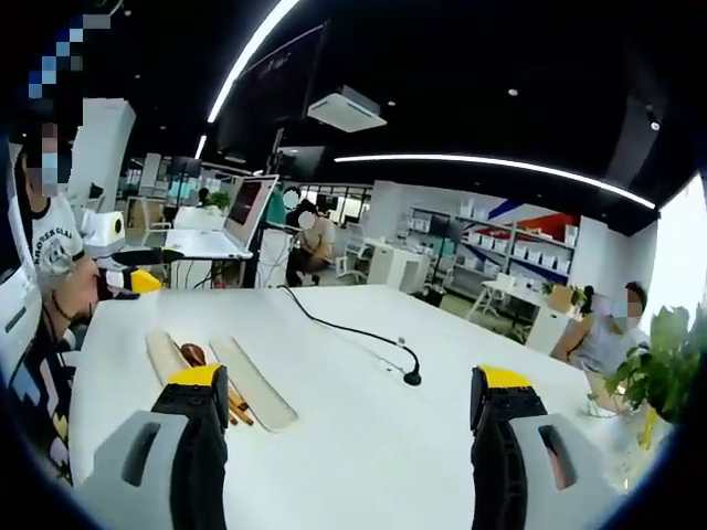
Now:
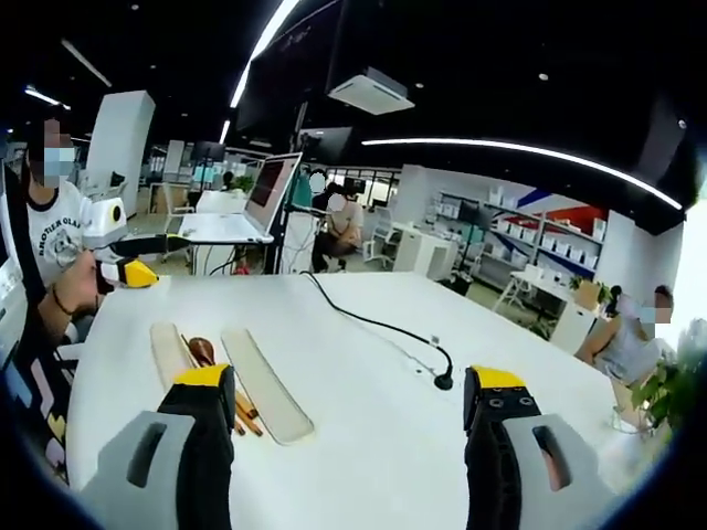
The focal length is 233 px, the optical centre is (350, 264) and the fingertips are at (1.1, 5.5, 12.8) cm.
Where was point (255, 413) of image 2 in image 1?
[246, 406]
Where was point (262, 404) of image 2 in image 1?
[251, 399]
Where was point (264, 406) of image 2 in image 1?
[253, 401]
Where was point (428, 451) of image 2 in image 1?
[402, 437]
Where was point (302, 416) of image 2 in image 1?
[287, 408]
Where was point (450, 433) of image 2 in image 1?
[421, 423]
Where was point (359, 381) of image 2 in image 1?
[335, 379]
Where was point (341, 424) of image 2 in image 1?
[323, 414]
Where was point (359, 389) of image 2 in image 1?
[336, 385]
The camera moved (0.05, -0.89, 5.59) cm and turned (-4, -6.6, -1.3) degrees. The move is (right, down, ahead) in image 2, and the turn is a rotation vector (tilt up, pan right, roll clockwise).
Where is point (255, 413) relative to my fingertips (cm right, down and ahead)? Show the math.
Match in image 1: (246, 406)
Lens distortion: large, but it mostly cancels out here
With the camera's turn undone = (246, 406) rotated by (4, 6.6, 1.3) degrees = (277, 377)
Parallax in y = 377 - 413 = -36 px
Pixels from centre = 377 - 264 = 113 px
Depth = (focal length · move down - pixels from centre · move ahead) / parallax = (233 · (-0.89) - 113 · 5.59) / (-36) = (-207.37 - 631.67) / (-36) = -839.04 / (-36) = 23.3 cm
Right of the camera ≈ -12.0 cm
Down from the camera ≈ 18.9 cm
From the fingertips = (right, down, depth) - fingertips = (-12.0, 18.9, 23.3) - (1.1, 5.5, 12.8) = (-13.1, 13.4, 10.5) cm
Would closing now pinch that exact spot? no
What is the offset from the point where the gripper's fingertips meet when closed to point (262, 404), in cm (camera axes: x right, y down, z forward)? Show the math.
Match in image 1: (251, 399)
Lens distortion: large, but it mostly cancels out here
With the camera's turn undone = (251, 399) rotated by (4, 6.6, 1.3) degrees = (282, 371)
Parallax in y = 371 - 404 = -33 px
Pixels from centre = 371 - 264 = 107 px
Depth = (focal length · move down - pixels from centre · move ahead) / parallax = (233 · (-0.89) - 107 · 5.59) / (-33) = (-207.37 - 598.13) / (-33) = -805.5 / (-33) = 24.4 cm
Right of the camera ≈ -11.3 cm
Down from the camera ≈ 17.9 cm
From the fingertips = (right, down, depth) - fingertips = (-11.3, 17.9, 24.4) - (1.1, 5.5, 12.8) = (-12.4, 12.4, 11.6) cm
Would closing now pinch that exact spot? no
